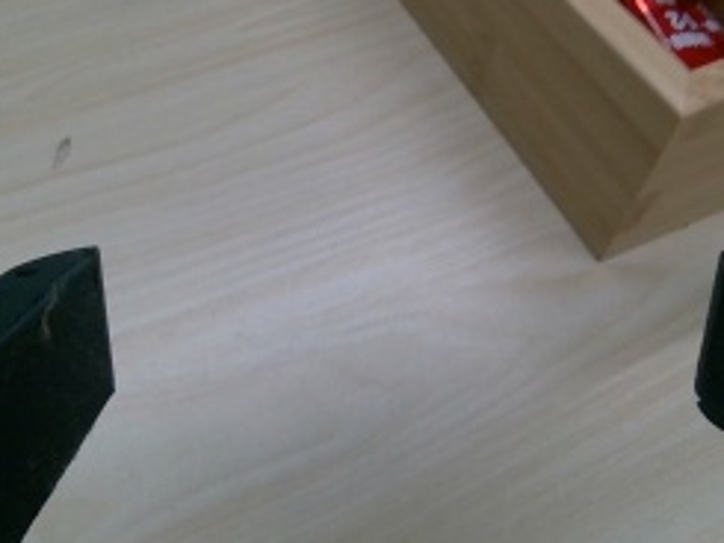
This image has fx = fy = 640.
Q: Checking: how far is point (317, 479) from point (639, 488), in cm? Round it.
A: approx 9 centimeters
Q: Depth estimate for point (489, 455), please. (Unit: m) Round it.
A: Roughly 0.20 meters from the viewpoint.
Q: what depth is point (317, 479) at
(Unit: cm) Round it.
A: Looks like 19 centimeters.
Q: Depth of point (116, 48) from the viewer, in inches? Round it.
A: Maybe 11 inches.
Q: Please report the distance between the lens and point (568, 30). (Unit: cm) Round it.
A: 19 centimeters from the camera.
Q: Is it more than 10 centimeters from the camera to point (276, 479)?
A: yes
